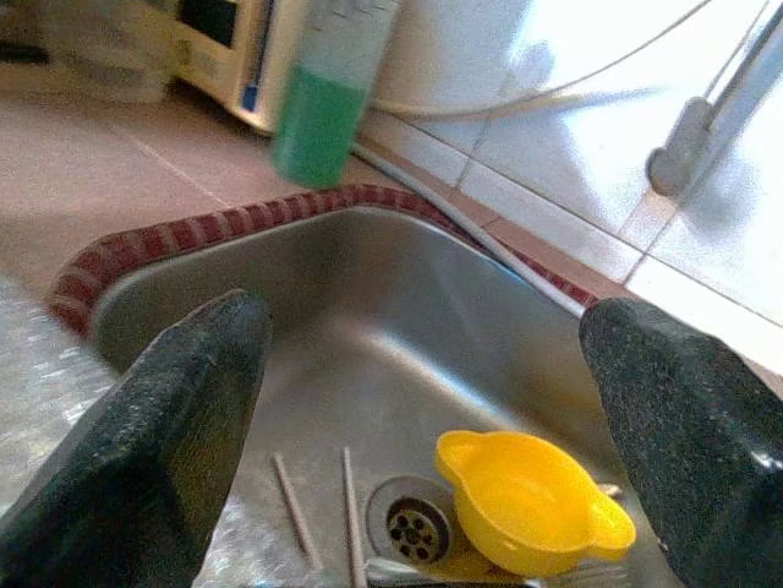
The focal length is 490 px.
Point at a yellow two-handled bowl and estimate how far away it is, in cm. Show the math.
Location: (531, 501)
Edge pixels: (476, 550), (571, 456)
Size in pixels = √((571 − 476)² + (550 − 456)²) = 134 px
True size ≈ 9.7 cm
Distance = focal length × true size ÷ size in pixels = 490 × 9.7 ÷ 134 = 35.5 cm
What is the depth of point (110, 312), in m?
0.235
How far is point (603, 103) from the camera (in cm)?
42.6
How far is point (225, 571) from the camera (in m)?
0.119
